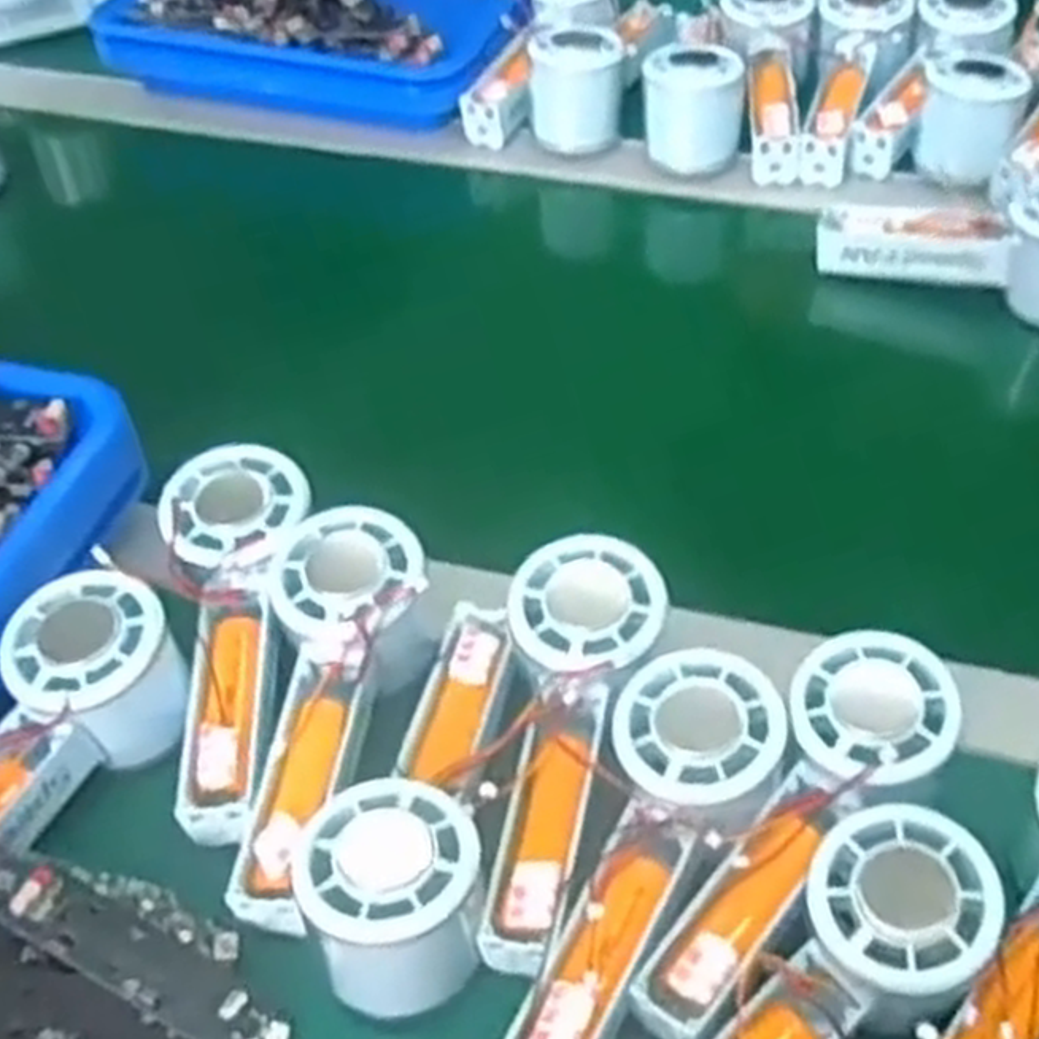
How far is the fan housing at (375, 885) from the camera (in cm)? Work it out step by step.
Edge pixels: (387, 777), (387, 1023)
Actual span ≈ 8.0 cm
Apparent span = 1023 − 777 = 246 px
Focal length ≈ 1280 px
Depth = focal length × actual span / apparent span = 1280 × 8.0 / 246 = 41.6 cm
